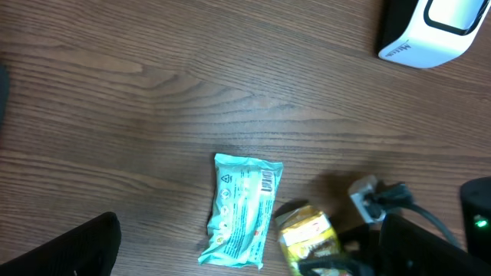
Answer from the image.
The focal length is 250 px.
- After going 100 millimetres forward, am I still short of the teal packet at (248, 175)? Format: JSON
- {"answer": true}
